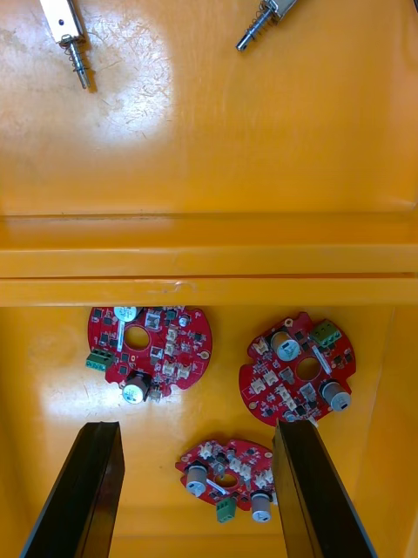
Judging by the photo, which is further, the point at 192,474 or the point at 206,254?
the point at 192,474

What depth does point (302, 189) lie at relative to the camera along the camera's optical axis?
220 millimetres

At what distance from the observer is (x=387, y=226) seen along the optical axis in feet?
0.64

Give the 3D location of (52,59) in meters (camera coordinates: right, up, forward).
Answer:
(-0.085, 0.121, 0.195)

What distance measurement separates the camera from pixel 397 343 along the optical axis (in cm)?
24.7

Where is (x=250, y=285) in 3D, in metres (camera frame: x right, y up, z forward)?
(0.025, -0.008, 0.172)

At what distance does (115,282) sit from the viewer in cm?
17.1

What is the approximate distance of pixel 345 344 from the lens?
255 millimetres

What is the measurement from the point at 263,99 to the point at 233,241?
0.09m

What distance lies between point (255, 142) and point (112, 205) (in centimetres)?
9.9

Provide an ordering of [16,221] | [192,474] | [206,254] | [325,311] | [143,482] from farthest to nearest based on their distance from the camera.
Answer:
[143,482], [192,474], [325,311], [16,221], [206,254]

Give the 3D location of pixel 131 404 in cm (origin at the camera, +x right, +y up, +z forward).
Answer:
(-5.5, -10.7, 27.3)

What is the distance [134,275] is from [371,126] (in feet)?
0.55

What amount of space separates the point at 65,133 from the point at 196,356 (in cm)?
16.8

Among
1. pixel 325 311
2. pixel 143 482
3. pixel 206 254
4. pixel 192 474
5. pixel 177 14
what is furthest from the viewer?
pixel 143 482

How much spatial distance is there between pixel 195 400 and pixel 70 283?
152 mm

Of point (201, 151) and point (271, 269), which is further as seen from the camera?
point (201, 151)

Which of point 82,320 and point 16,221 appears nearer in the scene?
point 16,221

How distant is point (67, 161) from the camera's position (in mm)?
213

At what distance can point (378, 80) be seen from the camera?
199 millimetres

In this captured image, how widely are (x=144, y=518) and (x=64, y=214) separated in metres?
0.29

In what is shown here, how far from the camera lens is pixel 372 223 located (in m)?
0.20

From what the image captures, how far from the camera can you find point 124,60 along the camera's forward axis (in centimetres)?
19.5
